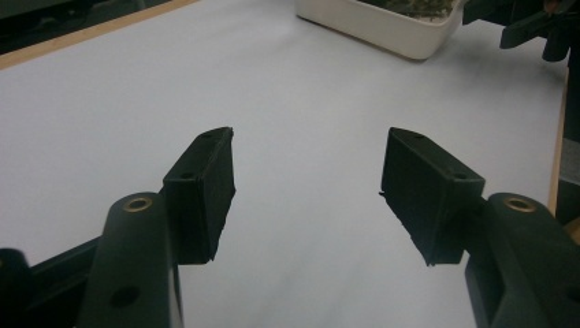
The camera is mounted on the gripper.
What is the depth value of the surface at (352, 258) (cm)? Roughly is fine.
~20 centimeters
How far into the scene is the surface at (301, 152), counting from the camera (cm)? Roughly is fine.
~26 centimeters
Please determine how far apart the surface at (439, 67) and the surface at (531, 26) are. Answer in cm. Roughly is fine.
~10 centimeters
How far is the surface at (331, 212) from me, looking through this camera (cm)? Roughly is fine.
~22 centimeters
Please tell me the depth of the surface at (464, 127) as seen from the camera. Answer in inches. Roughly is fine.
~12 inches
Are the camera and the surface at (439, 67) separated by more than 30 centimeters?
Yep
